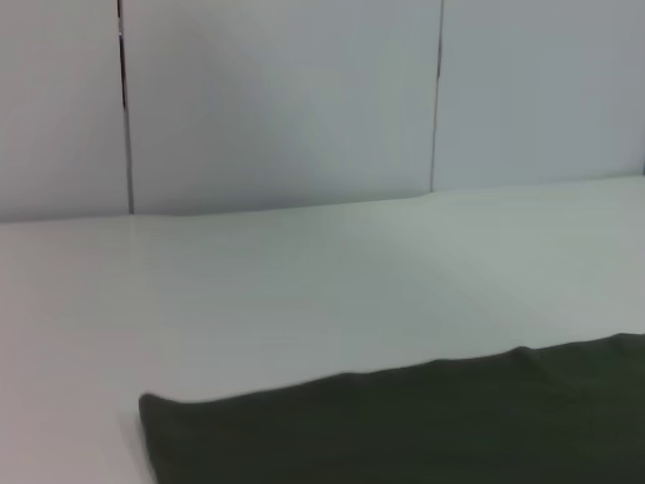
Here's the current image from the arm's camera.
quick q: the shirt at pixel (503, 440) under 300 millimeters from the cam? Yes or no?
no

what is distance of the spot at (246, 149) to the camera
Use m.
0.872 meters

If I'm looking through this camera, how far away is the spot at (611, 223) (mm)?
884 millimeters

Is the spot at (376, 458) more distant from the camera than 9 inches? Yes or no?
yes

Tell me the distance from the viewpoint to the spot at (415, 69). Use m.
0.914 meters

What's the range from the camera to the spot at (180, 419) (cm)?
44.2 centimeters

